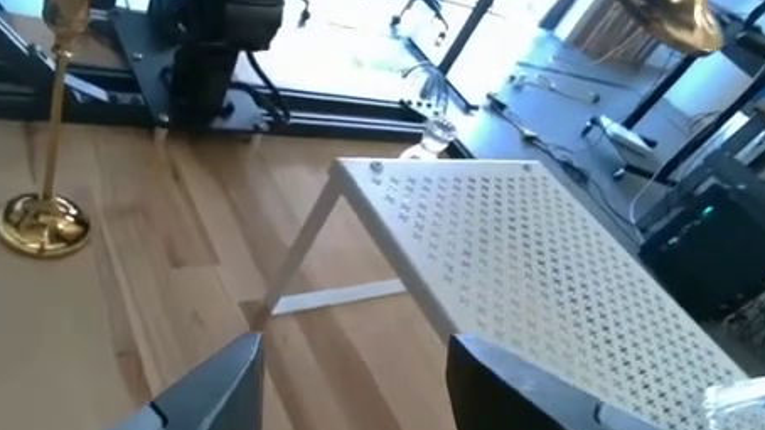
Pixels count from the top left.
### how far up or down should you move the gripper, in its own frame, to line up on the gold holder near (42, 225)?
down: 6.1 centimeters

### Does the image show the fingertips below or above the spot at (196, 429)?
above

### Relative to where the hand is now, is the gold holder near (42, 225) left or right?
left

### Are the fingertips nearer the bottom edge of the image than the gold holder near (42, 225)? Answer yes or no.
yes

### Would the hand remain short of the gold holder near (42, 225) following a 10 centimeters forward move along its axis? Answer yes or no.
yes

